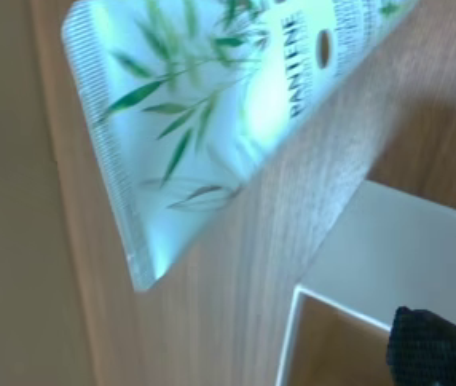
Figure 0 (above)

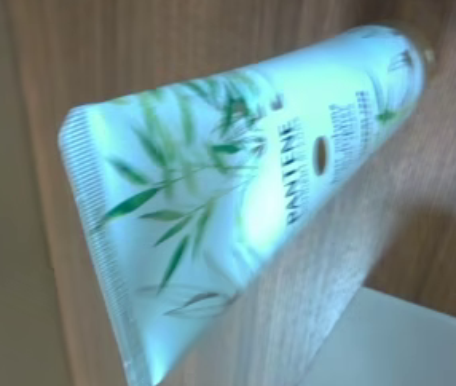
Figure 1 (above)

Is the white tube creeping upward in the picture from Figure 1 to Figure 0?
Yes
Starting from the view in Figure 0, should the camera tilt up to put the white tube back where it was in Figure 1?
Yes
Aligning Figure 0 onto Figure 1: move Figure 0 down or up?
Down
